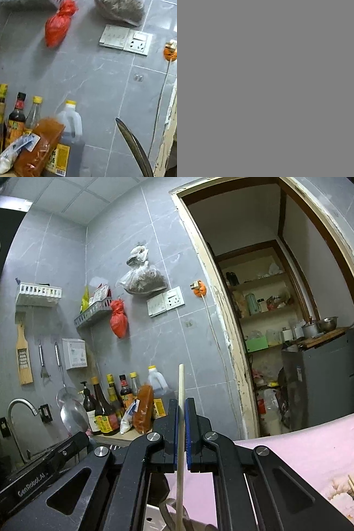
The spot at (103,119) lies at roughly 67 centimeters from the camera.
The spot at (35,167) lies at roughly 53 centimeters from the camera.
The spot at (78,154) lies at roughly 59 centimeters from the camera.
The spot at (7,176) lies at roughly 54 centimeters from the camera.
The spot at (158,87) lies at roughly 65 centimeters from the camera.
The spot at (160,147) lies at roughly 62 centimeters from the camera.
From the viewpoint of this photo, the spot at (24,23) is 80 centimeters away.
